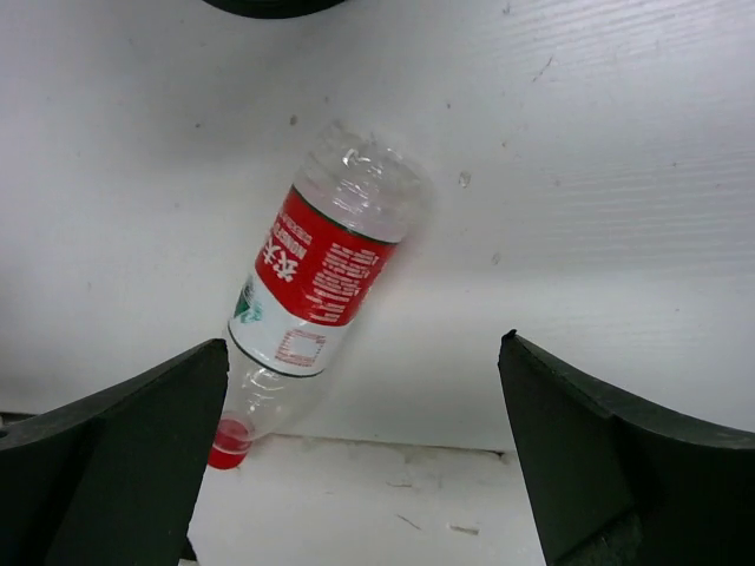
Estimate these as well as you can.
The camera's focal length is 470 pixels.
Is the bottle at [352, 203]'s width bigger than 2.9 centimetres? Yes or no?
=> yes
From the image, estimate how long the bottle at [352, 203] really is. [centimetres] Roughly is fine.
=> 22 centimetres
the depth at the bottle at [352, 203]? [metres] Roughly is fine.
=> 0.22 metres
